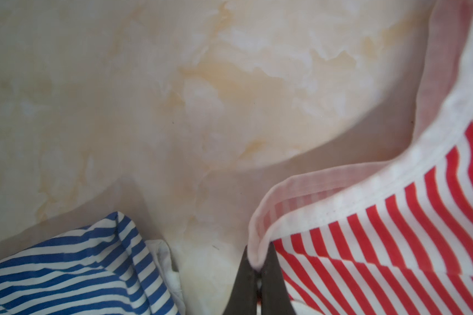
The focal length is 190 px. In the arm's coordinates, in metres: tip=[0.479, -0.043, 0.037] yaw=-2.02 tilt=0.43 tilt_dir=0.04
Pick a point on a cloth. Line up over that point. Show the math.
Cloth: pixel (87, 276)
Going straight down, the gripper lands at: (262, 233)
Offset right in the picture: about -0.113 m
Offset up in the picture: about -0.028 m
Picture right, in the arm's axes = (cos(yaw), sin(yaw)) = (cos(-2.02), sin(-2.02)) = (-0.434, -0.901)
Picture up, in the arm's axes = (-sin(yaw), cos(yaw)) = (0.901, -0.434)
Move = offset right * picture right + offset up * picture up = -0.113 * (-0.434, -0.901) + (-0.028) * (0.901, -0.434) = (0.024, 0.114) m
Target = tip + move = (0.479, -0.043) + (0.024, 0.114) = (0.503, 0.071) m
Length of the move = sqrt(0.024^2 + 0.114^2) = 0.116 m
Already lined up (within 0.02 m)? 0.116 >= 0.02, so no
